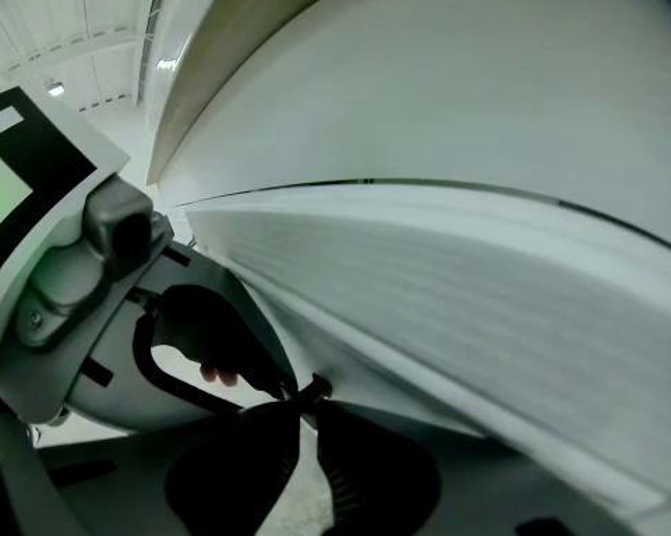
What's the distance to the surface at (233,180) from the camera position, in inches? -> Approximately 6.7 in.
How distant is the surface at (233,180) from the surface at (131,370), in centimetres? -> Approximately 16.5 cm.
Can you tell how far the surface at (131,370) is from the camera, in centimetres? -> Approximately 5.3 cm.
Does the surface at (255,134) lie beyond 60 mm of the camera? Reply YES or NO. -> YES.
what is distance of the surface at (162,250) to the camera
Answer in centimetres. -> Approximately 9.0 cm.
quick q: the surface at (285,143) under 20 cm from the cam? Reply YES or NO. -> YES.
